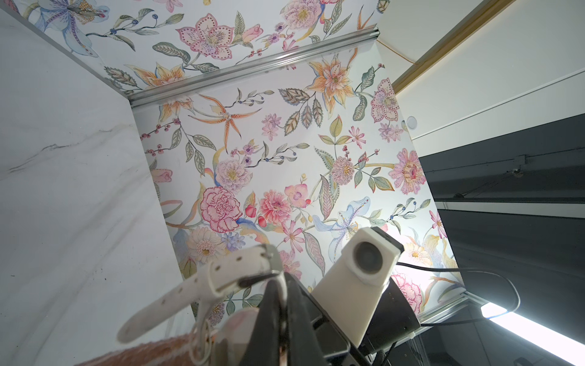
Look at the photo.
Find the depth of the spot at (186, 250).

roughly 26.8 in

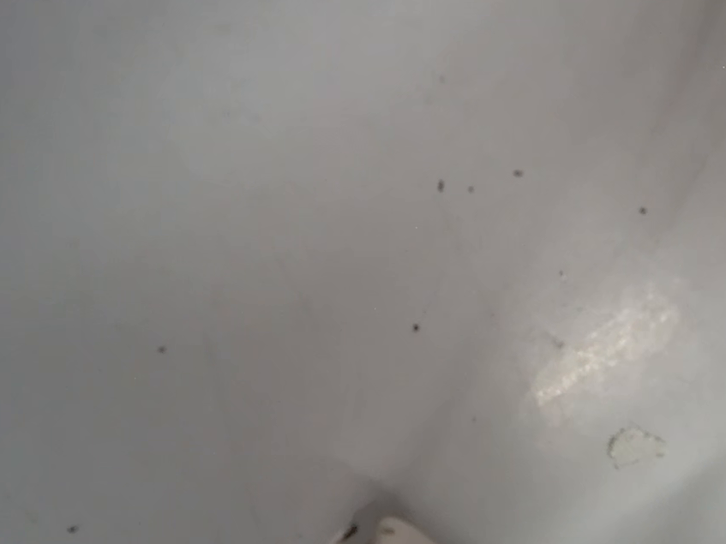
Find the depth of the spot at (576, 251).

roughly 3.3 in

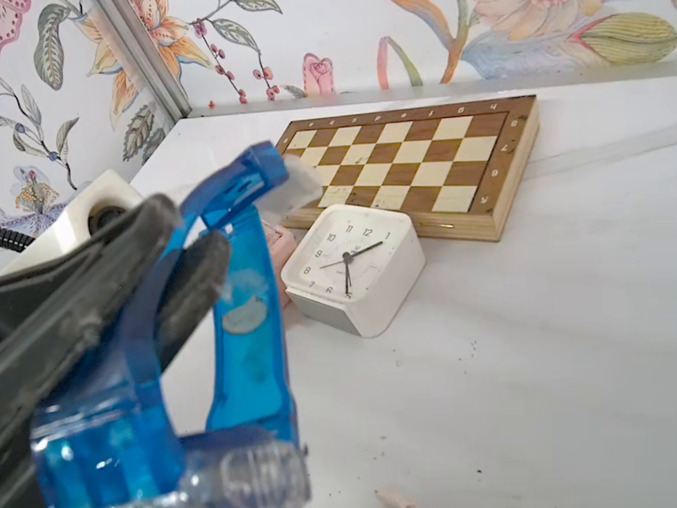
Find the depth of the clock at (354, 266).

roughly 15.8 in

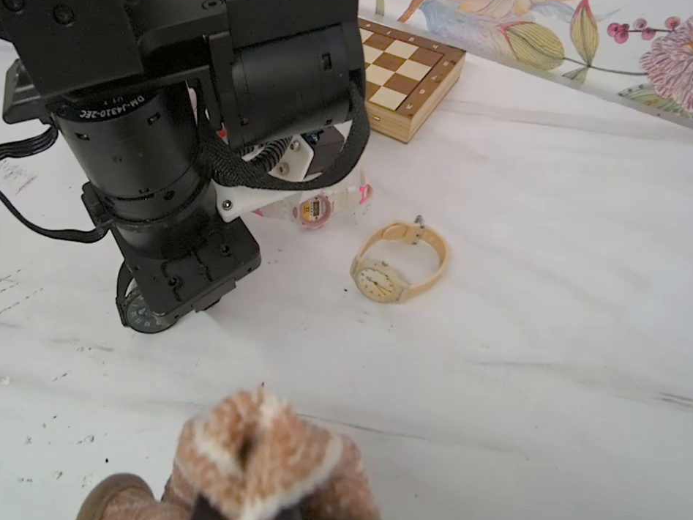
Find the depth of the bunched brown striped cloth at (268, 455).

roughly 3.3 in

